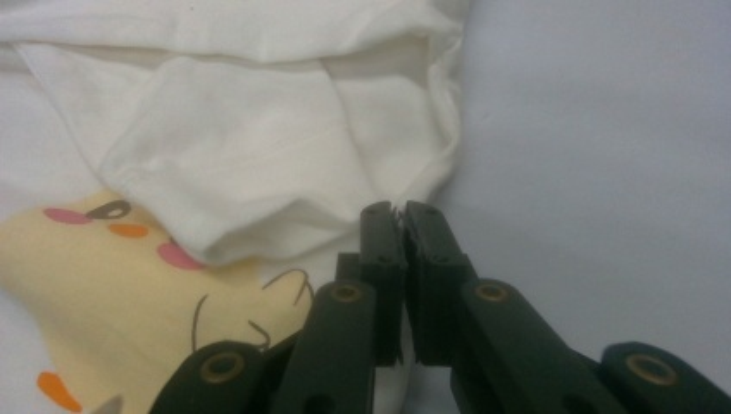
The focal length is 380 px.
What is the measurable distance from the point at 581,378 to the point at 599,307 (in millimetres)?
69

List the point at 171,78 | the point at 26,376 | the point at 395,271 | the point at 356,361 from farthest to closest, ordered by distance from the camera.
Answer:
the point at 171,78 > the point at 26,376 > the point at 395,271 > the point at 356,361

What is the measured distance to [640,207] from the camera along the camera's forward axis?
0.116 metres

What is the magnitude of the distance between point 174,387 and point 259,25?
0.144 meters

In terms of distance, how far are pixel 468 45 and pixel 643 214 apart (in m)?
0.081

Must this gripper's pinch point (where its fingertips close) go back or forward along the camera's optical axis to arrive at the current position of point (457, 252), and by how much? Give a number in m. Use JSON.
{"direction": "back", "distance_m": 0.035}

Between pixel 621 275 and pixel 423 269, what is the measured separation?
0.074 m

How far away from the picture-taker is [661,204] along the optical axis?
0.116 m

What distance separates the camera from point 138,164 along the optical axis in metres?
0.127

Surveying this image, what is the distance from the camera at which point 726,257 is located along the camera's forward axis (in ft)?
0.357

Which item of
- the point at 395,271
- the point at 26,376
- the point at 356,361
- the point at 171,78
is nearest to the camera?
the point at 356,361

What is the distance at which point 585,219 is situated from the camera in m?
0.116

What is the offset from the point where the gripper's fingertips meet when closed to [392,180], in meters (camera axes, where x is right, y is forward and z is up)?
(-0.001, 0.001, 0.015)

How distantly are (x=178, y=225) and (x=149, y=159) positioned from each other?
3.9 centimetres

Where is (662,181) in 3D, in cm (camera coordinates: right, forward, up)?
(9.4, 11.8, 0.8)

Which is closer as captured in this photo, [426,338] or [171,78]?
[426,338]

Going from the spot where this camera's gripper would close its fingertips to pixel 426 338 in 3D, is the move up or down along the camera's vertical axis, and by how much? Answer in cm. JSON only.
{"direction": "down", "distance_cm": 2.0}

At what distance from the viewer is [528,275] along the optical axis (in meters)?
0.113

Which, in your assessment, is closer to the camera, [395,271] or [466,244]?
[395,271]

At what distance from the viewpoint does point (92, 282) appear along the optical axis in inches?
3.95

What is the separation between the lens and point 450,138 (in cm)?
11.4

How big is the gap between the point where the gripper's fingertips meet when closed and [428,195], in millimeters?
16

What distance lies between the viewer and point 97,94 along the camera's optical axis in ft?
0.487

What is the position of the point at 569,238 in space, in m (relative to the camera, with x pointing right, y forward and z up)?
(0.063, 0.115, -0.010)

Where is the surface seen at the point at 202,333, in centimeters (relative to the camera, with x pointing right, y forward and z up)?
(-4.1, 9.3, -3.2)

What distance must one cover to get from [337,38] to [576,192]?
0.098 metres

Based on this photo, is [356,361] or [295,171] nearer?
[356,361]
